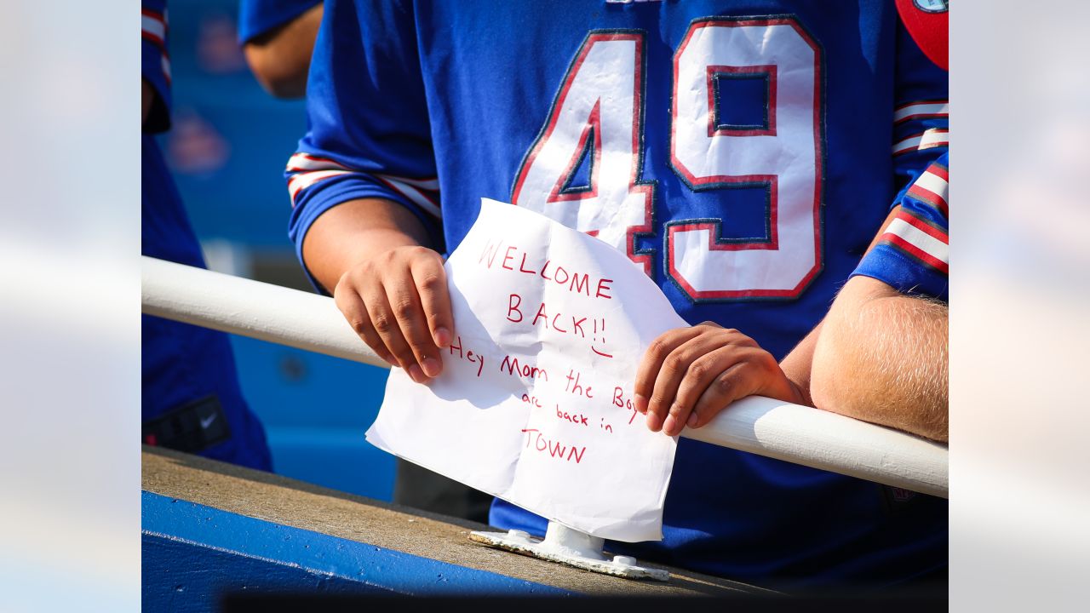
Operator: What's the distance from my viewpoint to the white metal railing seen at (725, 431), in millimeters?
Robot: 1332
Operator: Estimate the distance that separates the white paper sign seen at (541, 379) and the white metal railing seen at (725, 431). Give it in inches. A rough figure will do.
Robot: 7
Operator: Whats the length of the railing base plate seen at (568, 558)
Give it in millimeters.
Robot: 172
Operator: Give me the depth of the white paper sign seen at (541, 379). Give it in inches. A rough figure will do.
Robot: 56
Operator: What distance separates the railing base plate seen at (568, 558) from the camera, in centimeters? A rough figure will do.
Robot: 140
